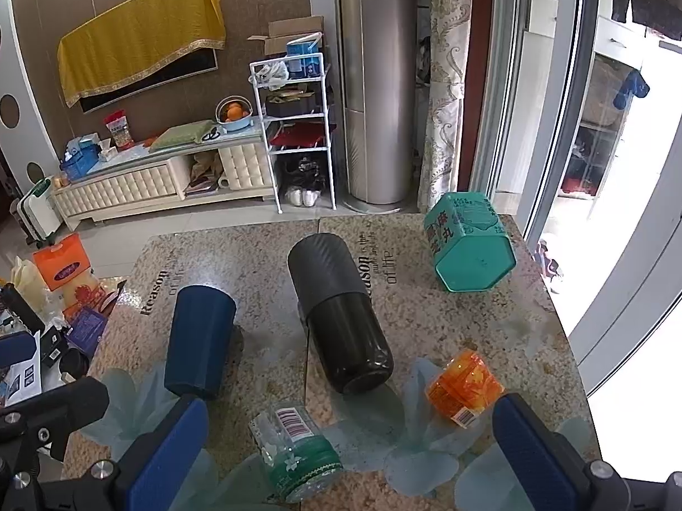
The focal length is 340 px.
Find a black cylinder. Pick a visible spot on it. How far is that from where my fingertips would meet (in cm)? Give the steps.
Where the fingertips would meet: at (354, 392), depth ~ 12.9 cm
Black cylinder: at (335, 303), depth ~ 33.9 cm
Ahead = object depth - fingertip depth = 33.9 - 12.9 = 21.0 cm
Right of the fingertips ~ -1.8 cm
Down from the fingertips ~ -3.1 cm
Straight-line distance = sqrt(ahead**2 + right**2 + down**2) = sqrt(21.0**2 + (-1.8)**2 + (-3.1)**2) = 21.3 cm
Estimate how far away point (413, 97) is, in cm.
140.8
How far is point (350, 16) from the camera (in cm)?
106.5
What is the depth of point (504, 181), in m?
1.584
